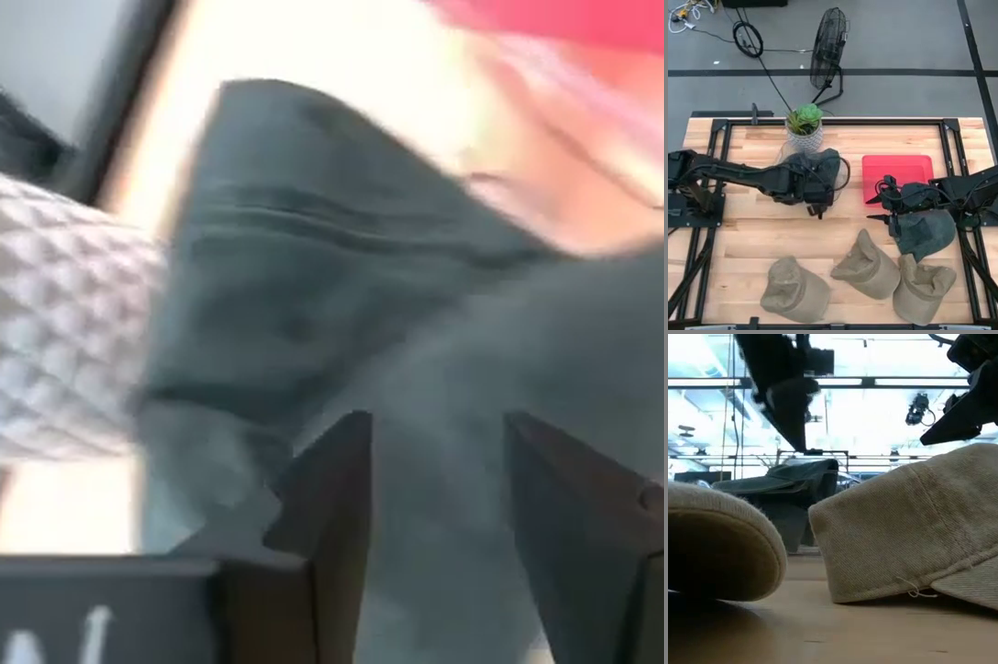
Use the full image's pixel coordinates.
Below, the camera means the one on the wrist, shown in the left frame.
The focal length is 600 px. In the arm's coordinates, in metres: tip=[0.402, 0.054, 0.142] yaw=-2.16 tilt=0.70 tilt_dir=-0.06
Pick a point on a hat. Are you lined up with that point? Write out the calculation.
Hat: at (400, 315)
Where the gripper would land if lowered straight down: (555, 466)
Gap right in the image ≈ -0.032 m
Gap up in the image ≈ 0.044 m
Image right, in the arm's axes = (cos(yaw), sin(yaw)) = (cos(-2.16), sin(-2.16)) = (-0.556, -0.831)
Image up, in the arm's axes = (-sin(yaw), cos(yaw)) = (0.831, -0.556)
Move = gap right × image right + gap up × image up = -0.032 × (-0.556, -0.831) + 0.044 × (0.831, -0.556) = (0.054, 0.002) m
New position = tip + move = (0.402, 0.054) + (0.054, 0.002) = (0.456, 0.056) m
Length of the move = √(0.054² + 0.002²) = 0.054 m
Lined up (within 0.02 m)? 0.054 ≥ 0.02, so no
